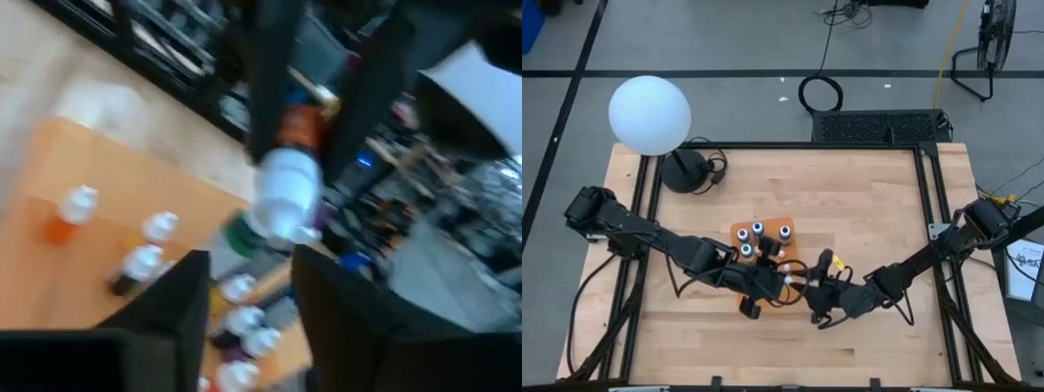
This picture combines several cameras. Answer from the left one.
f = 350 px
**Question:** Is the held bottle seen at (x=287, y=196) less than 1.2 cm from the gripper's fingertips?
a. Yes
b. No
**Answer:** b

